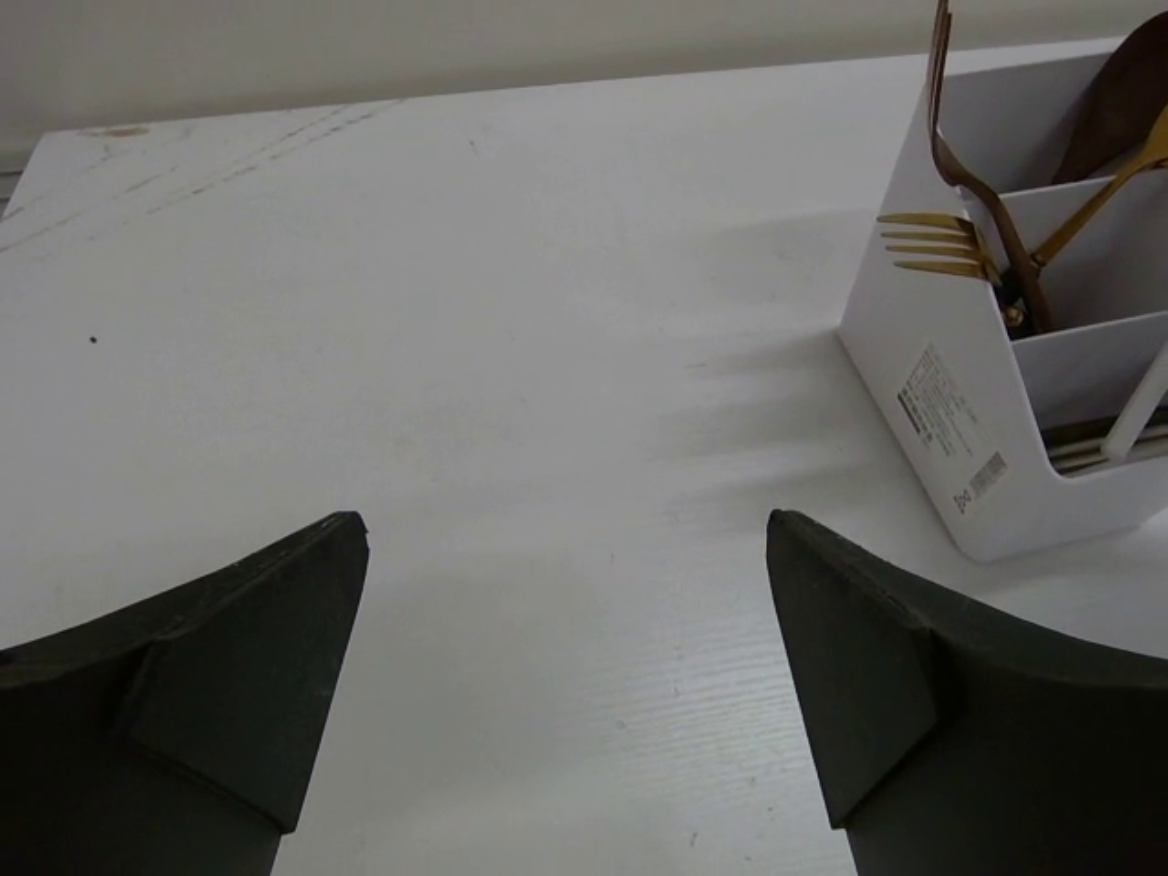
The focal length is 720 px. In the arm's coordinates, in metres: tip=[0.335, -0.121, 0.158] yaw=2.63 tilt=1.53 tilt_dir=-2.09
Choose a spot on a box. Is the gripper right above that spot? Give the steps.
Box: at (968, 393)
Going straight down, the gripper lands at: (577, 726)
Error right in the image ≈ 0.153 m
Error up in the image ≈ 0.105 m
Image right, in the arm's axes = (cos(yaw), sin(yaw)) = (cos(2.63), sin(2.63)) = (-0.872, 0.490)
Image up, in the arm's axes = (-sin(yaw), cos(yaw)) = (-0.490, -0.872)
Move = error right * image right + error up * image up = 0.153 * (-0.872, 0.490) + 0.105 * (-0.490, -0.872) = (-0.185, -0.017) m
Goal = tip + move = (0.335, -0.121) + (-0.185, -0.017) = (0.150, -0.138) m
Distance to move = sqrt((-0.185)^2 + (-0.017)^2) = 0.186 m
Lined up (within 0.02 m)? 0.186 >= 0.02, so no
